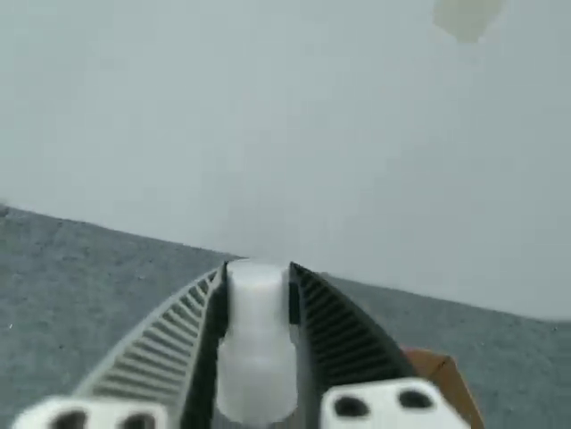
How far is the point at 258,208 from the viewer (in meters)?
0.576

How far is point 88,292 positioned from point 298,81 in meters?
0.324

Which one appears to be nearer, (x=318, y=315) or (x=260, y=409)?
(x=318, y=315)

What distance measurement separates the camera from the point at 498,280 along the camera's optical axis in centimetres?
67.1

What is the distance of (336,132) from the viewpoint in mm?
505

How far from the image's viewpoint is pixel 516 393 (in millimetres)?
553

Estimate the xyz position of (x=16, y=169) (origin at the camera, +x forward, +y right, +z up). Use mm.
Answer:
(516, -342, 62)

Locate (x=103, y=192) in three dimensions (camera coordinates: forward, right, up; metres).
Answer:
(0.545, -0.243, 0.034)

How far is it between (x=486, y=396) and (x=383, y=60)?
0.446 m

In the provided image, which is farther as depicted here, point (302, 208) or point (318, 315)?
point (302, 208)

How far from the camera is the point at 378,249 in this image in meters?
0.634

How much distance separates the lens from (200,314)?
10.2 cm

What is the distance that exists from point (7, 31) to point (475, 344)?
715 mm

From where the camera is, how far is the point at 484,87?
46.9cm

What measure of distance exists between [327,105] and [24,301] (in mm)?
385

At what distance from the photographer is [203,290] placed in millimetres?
112

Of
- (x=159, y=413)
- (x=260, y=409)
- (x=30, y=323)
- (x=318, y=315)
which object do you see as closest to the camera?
(x=159, y=413)

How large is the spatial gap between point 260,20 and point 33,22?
22.5 cm

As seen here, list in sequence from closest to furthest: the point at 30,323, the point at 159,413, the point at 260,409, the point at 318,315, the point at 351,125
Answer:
the point at 159,413 < the point at 318,315 < the point at 260,409 < the point at 30,323 < the point at 351,125

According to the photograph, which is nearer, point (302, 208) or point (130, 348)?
point (130, 348)

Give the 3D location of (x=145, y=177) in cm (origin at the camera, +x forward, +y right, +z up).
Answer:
(53.4, -18.3, 5.3)

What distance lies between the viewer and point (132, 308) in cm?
42.4

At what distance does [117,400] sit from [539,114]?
0.559m
